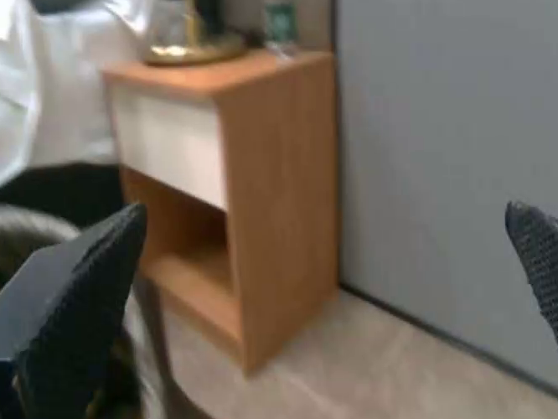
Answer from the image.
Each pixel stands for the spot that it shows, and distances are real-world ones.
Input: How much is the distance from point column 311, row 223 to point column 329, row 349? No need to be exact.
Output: 0.20 metres
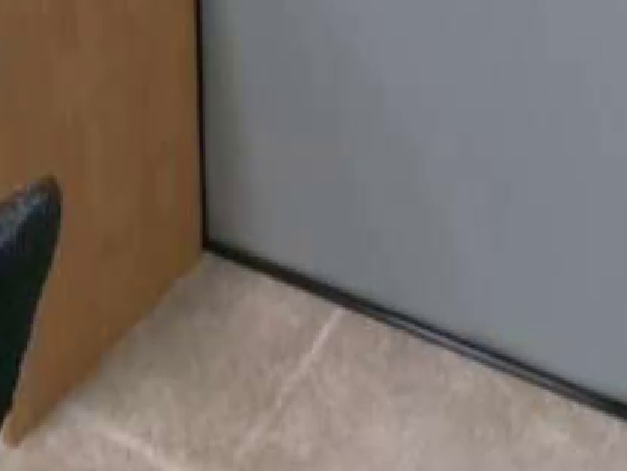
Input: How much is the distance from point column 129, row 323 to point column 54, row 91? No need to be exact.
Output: 0.24 metres
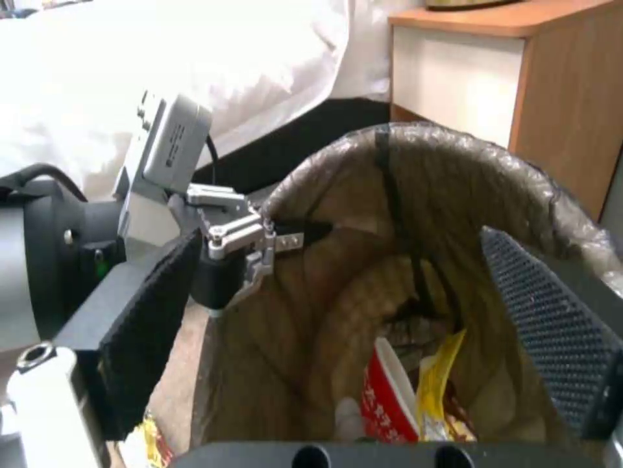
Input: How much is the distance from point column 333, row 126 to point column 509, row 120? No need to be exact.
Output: 0.41 metres
